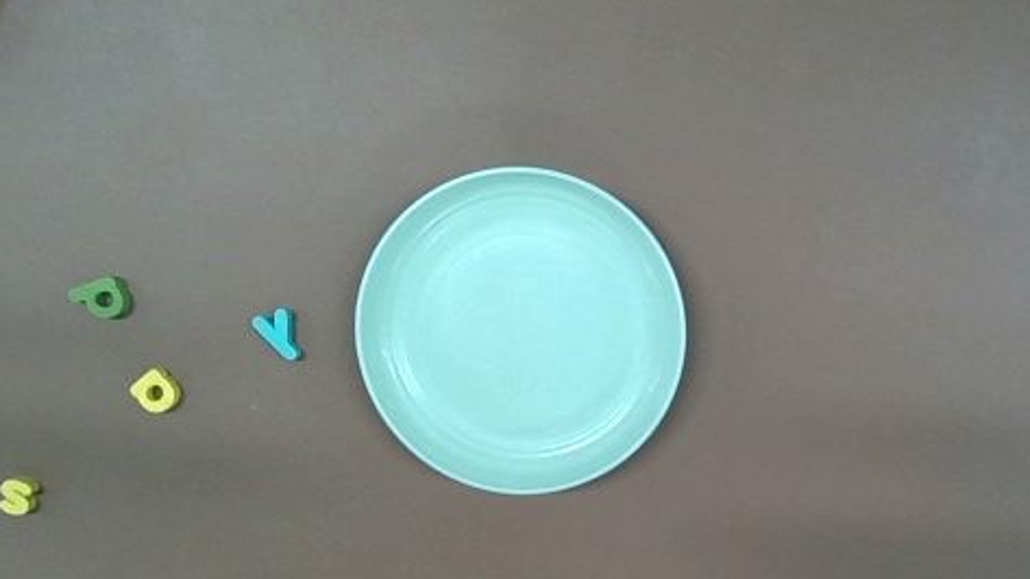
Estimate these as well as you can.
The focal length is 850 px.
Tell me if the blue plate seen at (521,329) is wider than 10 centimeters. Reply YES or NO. YES.
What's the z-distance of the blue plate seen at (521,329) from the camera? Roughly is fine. 0.53 meters.
